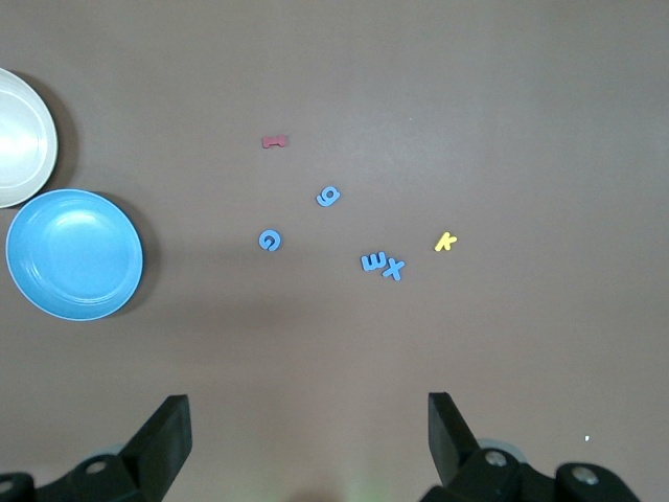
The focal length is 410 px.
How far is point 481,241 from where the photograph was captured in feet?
2.084

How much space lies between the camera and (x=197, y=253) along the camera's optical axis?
0.626m

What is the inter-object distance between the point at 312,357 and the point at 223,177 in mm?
316

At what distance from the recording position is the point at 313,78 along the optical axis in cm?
59.0

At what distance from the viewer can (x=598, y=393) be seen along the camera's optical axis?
26.92 inches

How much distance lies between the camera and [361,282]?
2.101 ft

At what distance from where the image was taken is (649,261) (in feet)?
2.130

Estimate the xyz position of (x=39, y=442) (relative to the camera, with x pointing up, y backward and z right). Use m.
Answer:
(-0.317, -0.669, -0.496)

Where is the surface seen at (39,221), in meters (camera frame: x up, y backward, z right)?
(0.047, -0.591, -0.440)

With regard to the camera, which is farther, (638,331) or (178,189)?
(638,331)

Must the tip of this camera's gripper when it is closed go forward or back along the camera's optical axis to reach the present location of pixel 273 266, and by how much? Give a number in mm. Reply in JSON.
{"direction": "forward", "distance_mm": 469}

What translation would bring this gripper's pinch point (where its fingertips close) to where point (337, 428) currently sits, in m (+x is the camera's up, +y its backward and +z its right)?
(-0.236, -0.515, 0.011)

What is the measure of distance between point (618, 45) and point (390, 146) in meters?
0.367

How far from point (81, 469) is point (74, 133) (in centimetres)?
62.9

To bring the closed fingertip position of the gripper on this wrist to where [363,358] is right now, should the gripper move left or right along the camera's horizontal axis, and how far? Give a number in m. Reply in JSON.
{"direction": "right", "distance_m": 0.054}

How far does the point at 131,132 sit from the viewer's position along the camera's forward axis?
0.594 meters

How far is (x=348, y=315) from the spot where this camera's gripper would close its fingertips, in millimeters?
487

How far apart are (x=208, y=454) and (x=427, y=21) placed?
76.6cm

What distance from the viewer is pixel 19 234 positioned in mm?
585

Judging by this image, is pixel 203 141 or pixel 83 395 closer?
pixel 203 141

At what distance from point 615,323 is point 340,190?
506 millimetres

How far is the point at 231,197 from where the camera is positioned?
61.4cm

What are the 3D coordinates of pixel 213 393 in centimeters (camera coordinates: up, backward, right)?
(-23.2, -66.2, -20.2)

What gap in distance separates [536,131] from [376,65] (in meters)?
0.262
